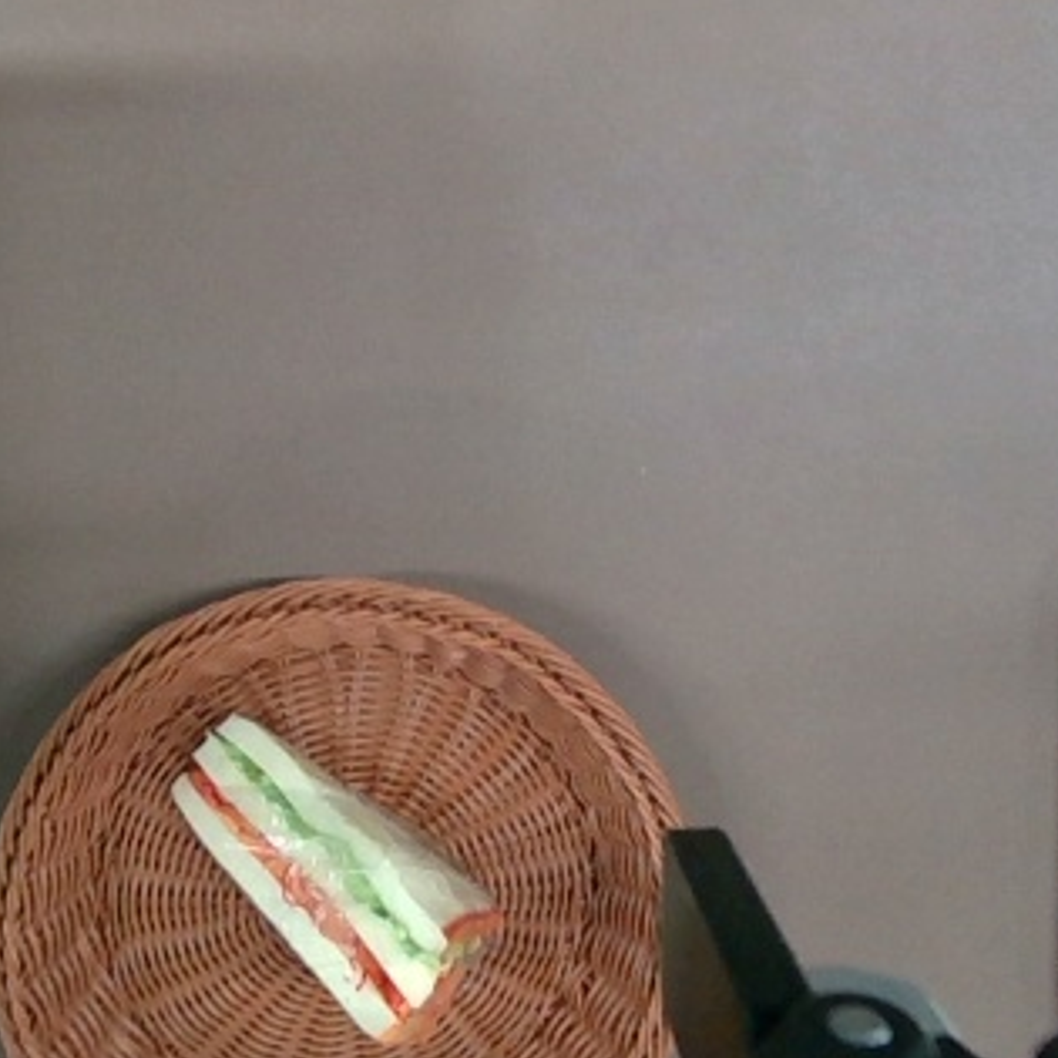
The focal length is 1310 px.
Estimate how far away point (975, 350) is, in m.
0.595
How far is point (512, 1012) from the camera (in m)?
0.581
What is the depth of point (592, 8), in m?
0.576
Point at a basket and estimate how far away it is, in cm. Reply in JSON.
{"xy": [112, 925], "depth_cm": 56.8}
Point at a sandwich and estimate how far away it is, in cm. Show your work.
Pixel: (337, 874)
Edges: (276, 925), (376, 803)
Span in the image = √((376 − 276)² + (925 − 803)²) = 158 px
True span ≈ 5.9 cm
Depth = focal length × true span / span in the image = 1310 × 5.9 / 158 = 48.9 cm
